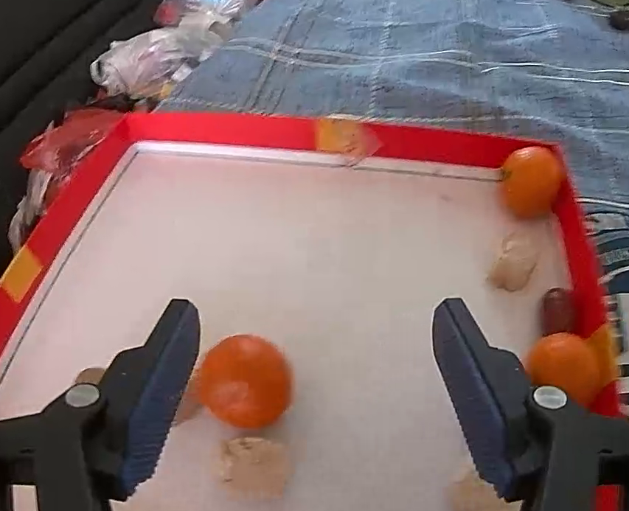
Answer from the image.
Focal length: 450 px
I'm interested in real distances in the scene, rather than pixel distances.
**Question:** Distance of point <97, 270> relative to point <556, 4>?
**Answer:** 474 millimeters

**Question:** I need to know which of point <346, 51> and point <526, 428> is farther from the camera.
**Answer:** point <346, 51>

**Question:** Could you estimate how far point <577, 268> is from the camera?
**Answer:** 178 millimeters

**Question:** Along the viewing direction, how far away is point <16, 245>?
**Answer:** 664 millimeters

